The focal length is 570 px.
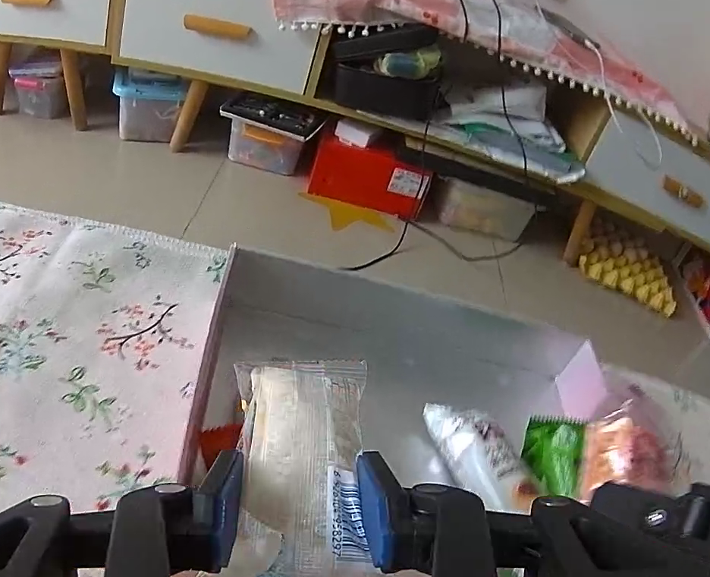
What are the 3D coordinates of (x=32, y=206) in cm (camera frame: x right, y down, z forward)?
(-51.5, -14.3, 80.2)

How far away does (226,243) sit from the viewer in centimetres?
86.3

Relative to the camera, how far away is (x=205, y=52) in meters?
0.88

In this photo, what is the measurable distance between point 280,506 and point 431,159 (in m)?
0.92

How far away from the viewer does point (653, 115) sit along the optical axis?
0.87 meters

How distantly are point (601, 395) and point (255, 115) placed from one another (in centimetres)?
80.8

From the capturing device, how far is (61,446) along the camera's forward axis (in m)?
0.22

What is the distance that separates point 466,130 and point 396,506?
0.91m

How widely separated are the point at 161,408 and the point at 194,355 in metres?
0.04

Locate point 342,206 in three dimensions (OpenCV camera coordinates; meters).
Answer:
(-0.022, -0.150, 1.037)

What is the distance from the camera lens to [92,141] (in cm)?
98.3

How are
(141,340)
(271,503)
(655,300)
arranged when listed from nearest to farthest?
(271,503)
(141,340)
(655,300)

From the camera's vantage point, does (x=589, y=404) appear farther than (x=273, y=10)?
No

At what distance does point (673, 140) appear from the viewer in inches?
35.39

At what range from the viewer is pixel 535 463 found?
0.934 ft

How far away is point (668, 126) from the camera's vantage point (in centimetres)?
88.4

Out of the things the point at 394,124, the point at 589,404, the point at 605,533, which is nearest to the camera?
the point at 605,533

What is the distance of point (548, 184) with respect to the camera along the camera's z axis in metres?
1.00

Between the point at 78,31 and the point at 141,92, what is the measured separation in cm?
17.1

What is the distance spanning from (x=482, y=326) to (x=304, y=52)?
69.3 centimetres

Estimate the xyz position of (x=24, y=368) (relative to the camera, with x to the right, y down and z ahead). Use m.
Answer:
(-0.165, 0.038, 0.246)

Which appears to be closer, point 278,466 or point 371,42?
point 278,466

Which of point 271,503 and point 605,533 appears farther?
point 271,503
